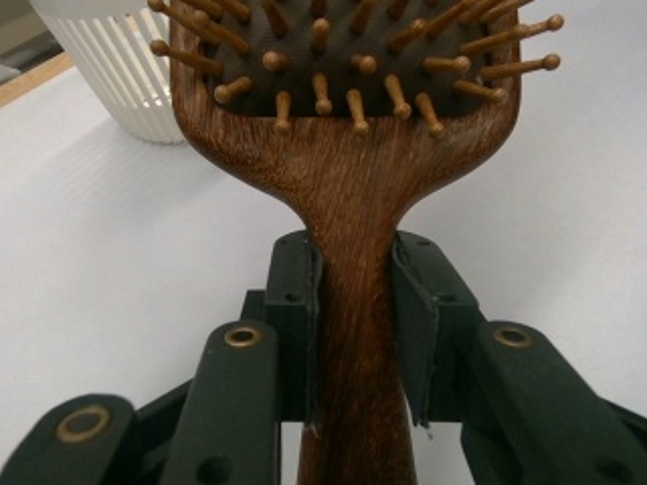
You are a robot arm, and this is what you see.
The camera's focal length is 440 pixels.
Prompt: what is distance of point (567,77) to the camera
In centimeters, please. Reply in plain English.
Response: Point (567,77) is at a depth of 24.8 cm.

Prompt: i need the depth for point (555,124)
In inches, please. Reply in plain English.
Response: From where the picture was taken, point (555,124) is about 9.0 in away.

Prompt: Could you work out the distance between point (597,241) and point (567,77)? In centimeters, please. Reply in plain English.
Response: The actual distance between point (597,241) and point (567,77) is close to 11.5 cm.

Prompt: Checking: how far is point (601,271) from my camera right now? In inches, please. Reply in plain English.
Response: Point (601,271) lies at roughly 6.8 in from the camera.

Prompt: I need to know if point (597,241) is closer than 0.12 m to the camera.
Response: No.

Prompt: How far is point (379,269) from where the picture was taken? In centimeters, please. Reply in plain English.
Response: The estimated depth of point (379,269) from the camera is 8.9 cm.

